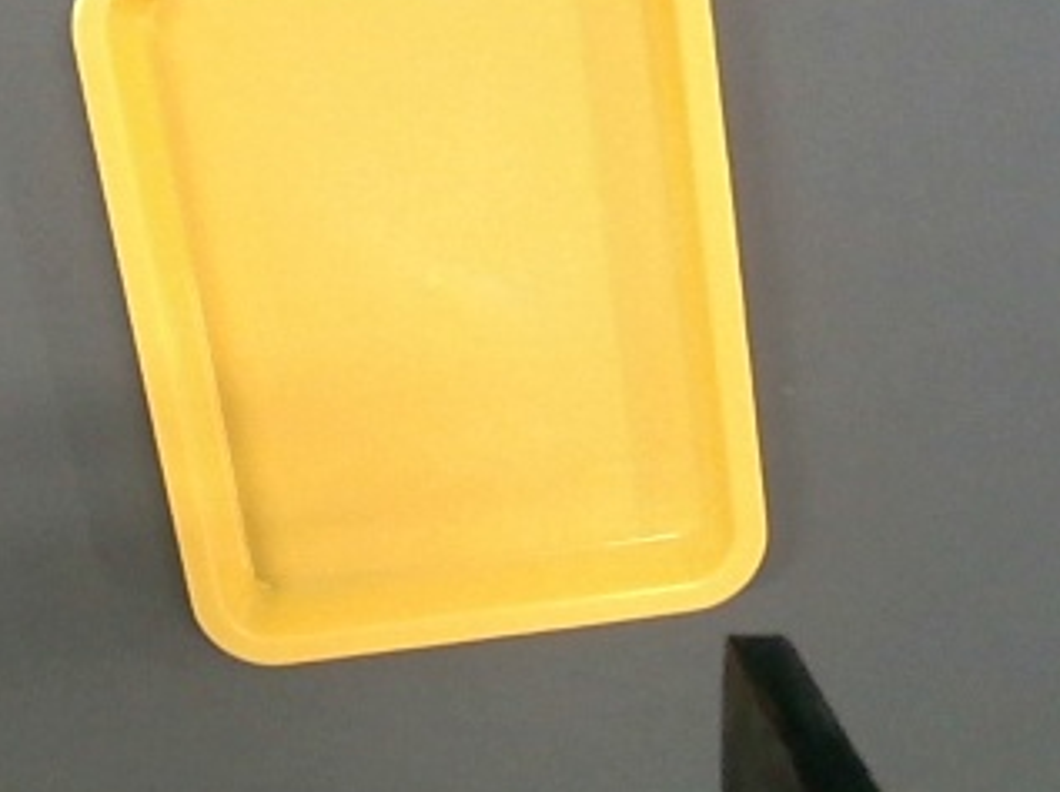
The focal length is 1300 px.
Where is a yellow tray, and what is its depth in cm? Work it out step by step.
Position in the image: (412, 155)
Opposite edges: (131, 312), (733, 226)
Apparent span = √((733 - 131)² + (312 - 226)²) = 608 px
True span ≈ 26.6 cm
Depth = focal length · true span / apparent span = 1300 · 26.6 / 608 = 56.9 cm
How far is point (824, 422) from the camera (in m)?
0.600
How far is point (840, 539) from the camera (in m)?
0.612
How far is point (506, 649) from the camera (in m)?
0.630
